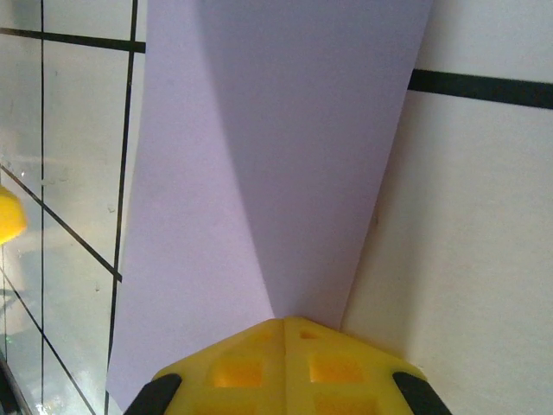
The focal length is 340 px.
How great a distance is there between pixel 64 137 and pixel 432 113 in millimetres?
188

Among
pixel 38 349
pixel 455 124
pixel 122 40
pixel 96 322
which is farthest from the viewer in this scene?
pixel 38 349

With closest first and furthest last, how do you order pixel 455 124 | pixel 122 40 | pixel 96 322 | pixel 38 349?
pixel 455 124
pixel 122 40
pixel 96 322
pixel 38 349

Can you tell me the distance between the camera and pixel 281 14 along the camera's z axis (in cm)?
8.6

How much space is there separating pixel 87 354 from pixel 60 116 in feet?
0.442

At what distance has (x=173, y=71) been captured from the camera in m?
0.116

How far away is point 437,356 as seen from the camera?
70mm

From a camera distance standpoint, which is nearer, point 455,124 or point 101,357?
point 455,124

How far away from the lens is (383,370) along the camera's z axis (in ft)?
0.208

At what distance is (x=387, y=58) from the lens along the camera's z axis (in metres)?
0.070

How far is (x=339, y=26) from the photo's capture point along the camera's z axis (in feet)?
0.250

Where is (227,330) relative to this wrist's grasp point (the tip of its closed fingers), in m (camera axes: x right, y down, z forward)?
(-0.018, 0.005, 0.019)

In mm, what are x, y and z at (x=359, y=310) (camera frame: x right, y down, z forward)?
(20, 24, 81)

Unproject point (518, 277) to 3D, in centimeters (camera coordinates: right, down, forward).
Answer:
(4.3, 1.2, 6.0)

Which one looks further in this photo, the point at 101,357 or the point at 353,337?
the point at 101,357

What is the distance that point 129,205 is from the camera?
146mm

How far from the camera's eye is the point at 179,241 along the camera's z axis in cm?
12.4

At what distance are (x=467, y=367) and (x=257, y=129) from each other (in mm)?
75

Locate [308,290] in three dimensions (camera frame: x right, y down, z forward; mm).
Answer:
(9, 21, 89)

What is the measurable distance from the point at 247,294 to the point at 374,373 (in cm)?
5.0

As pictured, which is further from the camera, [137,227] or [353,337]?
[137,227]

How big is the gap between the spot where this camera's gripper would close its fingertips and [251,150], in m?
0.053

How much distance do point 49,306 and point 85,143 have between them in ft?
0.432

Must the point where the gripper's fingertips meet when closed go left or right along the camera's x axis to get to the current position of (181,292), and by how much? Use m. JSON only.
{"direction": "left", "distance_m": 0.037}

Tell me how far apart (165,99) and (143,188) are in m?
0.037

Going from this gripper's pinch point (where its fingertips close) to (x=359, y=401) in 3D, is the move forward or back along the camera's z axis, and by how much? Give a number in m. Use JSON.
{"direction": "back", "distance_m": 0.035}

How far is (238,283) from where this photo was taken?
0.349 feet
